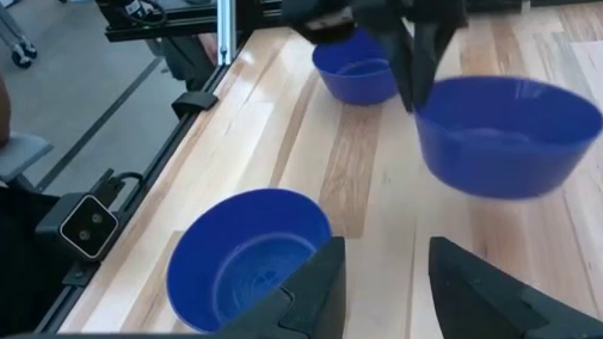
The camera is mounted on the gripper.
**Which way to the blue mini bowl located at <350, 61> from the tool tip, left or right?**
Pretty sure it's left.

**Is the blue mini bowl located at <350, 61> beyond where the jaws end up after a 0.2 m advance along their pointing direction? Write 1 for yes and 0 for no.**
1

